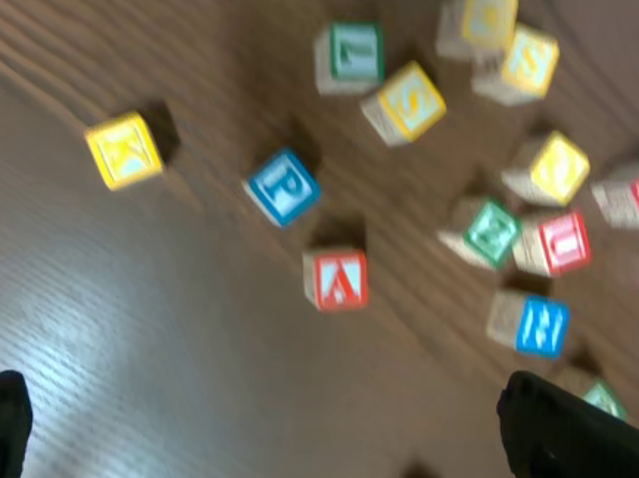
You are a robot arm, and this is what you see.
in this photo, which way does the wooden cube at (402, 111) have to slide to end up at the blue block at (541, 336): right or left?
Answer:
Right
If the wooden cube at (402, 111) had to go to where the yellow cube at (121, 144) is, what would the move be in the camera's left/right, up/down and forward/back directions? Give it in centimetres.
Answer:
Left by 14.9 cm; down by 2.2 cm; back by 1.8 cm
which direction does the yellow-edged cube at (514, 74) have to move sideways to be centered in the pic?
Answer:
Left
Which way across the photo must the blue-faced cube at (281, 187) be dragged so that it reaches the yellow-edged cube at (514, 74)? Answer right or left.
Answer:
Right
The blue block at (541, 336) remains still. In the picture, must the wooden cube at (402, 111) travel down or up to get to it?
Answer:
Down
